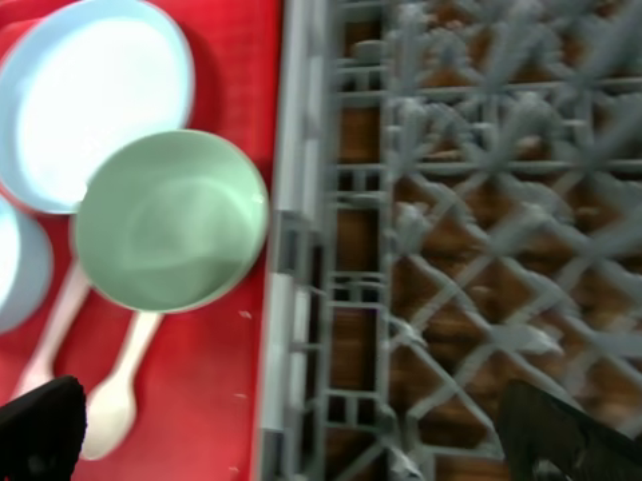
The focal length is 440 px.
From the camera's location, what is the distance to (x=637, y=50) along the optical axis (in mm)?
272

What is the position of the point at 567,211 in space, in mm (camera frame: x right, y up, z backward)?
(148, 17, -270)

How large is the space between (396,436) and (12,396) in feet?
0.911

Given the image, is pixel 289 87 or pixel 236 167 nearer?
pixel 289 87

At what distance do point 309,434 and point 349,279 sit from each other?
0.321ft

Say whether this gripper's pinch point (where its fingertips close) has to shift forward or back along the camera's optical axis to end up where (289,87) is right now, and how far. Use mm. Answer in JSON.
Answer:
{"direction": "forward", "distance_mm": 116}

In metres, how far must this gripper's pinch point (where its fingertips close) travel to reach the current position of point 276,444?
0.104

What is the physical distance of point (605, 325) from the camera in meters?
0.256

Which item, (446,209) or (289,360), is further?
(446,209)

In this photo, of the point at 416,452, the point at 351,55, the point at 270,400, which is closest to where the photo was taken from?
the point at 270,400

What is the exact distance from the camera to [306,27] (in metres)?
0.218

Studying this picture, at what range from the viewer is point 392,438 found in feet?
0.843

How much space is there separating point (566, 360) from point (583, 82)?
0.543 ft

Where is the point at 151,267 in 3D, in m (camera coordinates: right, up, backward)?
(-0.116, -0.019, -0.290)

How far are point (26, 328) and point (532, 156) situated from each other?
14.94 inches

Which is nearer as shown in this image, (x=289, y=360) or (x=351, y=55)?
(x=289, y=360)

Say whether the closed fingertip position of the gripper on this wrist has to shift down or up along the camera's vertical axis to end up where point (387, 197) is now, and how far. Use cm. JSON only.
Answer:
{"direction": "up", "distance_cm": 6.2}

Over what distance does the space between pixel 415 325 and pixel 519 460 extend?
0.185 metres

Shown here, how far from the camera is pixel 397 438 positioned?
0.841 ft

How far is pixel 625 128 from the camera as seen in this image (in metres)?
0.226

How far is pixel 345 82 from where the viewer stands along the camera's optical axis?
0.305 meters

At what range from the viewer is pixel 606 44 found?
0.784 feet

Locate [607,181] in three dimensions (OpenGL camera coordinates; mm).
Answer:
(168, 35, -266)

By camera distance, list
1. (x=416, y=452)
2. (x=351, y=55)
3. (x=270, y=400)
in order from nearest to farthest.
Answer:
1. (x=270, y=400)
2. (x=416, y=452)
3. (x=351, y=55)

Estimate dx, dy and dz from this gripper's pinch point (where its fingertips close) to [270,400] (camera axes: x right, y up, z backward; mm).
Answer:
(-14, -33, -88)

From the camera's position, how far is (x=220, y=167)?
0.292 metres

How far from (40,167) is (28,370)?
162mm
